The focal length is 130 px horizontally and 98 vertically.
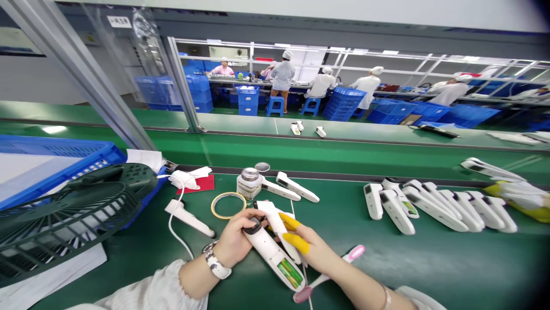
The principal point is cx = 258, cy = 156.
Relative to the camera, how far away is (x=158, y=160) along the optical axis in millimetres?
389

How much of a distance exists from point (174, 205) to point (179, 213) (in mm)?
29

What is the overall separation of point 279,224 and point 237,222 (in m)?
0.09

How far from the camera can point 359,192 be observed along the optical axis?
434mm

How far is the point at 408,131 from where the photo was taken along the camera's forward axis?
1.00 meters

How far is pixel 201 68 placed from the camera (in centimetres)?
362.0

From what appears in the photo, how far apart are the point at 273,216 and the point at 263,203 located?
0.04m

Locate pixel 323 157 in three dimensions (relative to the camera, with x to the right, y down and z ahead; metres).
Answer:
(0.339, 0.009, 0.700)

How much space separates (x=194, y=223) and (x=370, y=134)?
3.395 feet

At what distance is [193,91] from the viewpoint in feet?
8.54

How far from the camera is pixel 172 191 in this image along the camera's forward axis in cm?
38.3

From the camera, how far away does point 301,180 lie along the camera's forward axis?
18.98 inches

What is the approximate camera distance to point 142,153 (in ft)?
1.28

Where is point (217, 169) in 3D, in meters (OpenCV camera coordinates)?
(-0.140, 0.063, 0.470)

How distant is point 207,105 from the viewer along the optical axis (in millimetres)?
2961

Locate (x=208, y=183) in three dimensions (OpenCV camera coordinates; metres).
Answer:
(-0.151, 0.112, 0.413)
